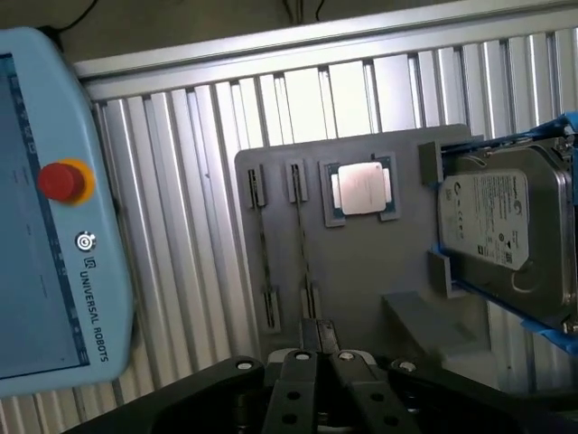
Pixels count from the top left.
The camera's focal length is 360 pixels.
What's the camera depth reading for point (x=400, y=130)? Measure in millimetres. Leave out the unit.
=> 309
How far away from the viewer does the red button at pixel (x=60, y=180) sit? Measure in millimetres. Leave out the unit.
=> 263
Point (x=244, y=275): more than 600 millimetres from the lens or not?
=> No.
